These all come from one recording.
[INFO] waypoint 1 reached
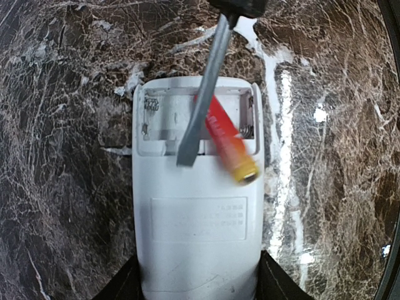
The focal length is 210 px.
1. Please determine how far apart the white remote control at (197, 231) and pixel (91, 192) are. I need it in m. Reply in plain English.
0.061 m or so.
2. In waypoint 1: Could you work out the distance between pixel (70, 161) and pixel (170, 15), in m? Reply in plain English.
approx 0.098 m
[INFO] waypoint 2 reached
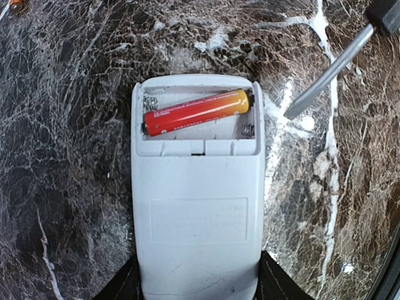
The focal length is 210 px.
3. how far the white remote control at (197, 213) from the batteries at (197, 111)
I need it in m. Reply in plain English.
Close to 0.040 m.
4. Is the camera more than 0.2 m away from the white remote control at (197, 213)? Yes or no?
No
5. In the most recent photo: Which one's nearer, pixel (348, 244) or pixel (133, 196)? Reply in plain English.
Closer: pixel (133, 196)
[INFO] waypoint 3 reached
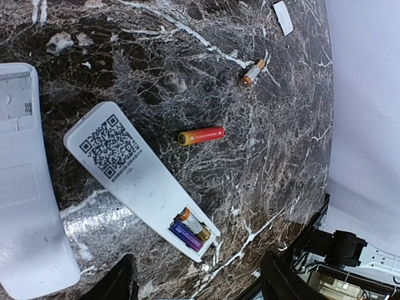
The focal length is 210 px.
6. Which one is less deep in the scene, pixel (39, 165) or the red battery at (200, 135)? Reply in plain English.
Pixel (39, 165), by the look of it.
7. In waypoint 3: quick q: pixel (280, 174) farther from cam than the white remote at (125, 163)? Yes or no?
Yes
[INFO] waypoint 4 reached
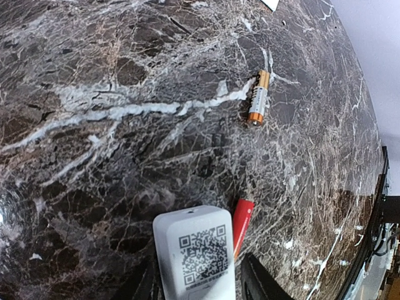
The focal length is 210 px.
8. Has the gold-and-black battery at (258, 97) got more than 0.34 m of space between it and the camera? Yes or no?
No
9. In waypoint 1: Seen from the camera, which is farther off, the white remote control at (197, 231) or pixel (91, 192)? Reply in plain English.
That's pixel (91, 192).
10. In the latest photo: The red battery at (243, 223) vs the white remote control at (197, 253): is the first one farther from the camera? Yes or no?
Yes
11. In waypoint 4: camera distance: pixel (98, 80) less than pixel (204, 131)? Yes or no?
Yes
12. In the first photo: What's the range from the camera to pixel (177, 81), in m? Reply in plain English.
I'd say 0.089 m.
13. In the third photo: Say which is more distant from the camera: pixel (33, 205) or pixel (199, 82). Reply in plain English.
My answer is pixel (199, 82).
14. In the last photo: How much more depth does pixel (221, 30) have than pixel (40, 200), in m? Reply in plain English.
Something like 0.063 m.
